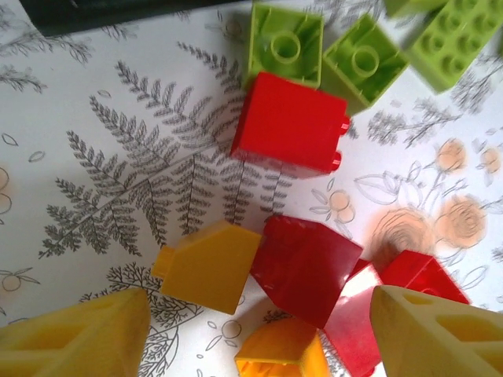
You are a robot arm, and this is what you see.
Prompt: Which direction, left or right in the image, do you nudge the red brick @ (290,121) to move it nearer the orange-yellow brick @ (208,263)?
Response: left

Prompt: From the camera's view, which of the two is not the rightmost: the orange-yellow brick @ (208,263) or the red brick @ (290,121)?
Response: the orange-yellow brick

